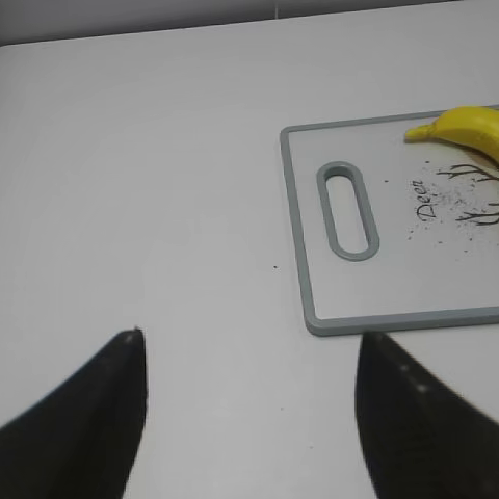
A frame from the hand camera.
(1) How big is the sideways gap from the hand to the board at x=307, y=261, and which way?
A) right: 5 cm
B) left: 5 cm
Solution: A
(2) By how much should the gripper move forward to bring its tips level with the board at x=307, y=261?
A) 27 cm
B) 130 cm
C) 59 cm
Solution: A
